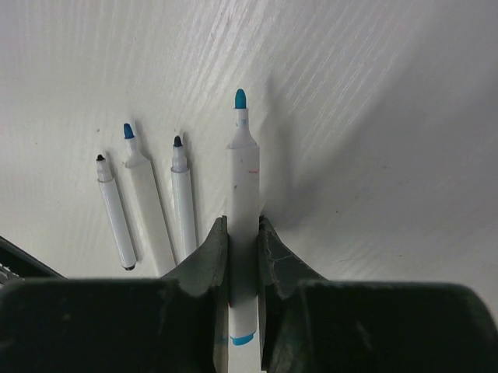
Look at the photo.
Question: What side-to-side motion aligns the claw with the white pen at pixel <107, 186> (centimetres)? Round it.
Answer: 8 cm to the left

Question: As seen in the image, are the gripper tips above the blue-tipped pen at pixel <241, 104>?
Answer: no

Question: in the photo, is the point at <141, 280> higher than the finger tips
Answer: no

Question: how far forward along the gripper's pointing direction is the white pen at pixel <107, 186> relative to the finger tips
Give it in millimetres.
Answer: about 25 mm

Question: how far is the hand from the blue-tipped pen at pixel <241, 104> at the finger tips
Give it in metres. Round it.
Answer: about 0.06 m

